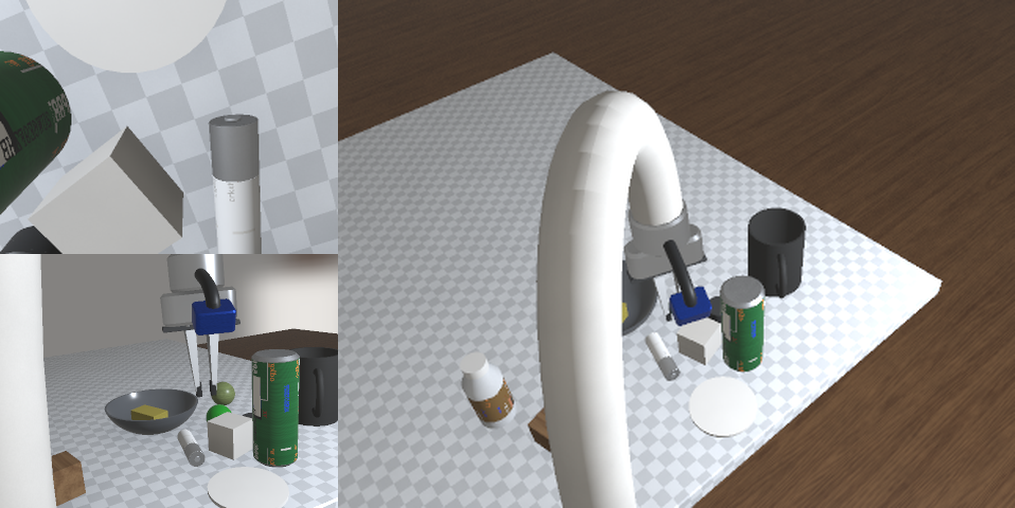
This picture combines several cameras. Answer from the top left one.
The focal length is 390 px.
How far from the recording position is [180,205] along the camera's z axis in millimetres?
170

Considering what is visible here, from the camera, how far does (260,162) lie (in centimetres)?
18.1

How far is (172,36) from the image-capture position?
16.5 centimetres

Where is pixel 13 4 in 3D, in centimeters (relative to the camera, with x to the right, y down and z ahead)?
(-6.4, -4.9, 16.9)

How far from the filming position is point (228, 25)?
167 millimetres

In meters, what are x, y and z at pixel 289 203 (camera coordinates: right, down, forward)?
(0.060, 0.038, 0.186)

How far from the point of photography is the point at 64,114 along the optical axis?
0.166 metres

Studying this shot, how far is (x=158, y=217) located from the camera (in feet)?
0.474

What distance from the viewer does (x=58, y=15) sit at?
0.165 m

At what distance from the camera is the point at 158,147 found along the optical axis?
18.2 cm

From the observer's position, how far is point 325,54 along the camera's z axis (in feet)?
0.549
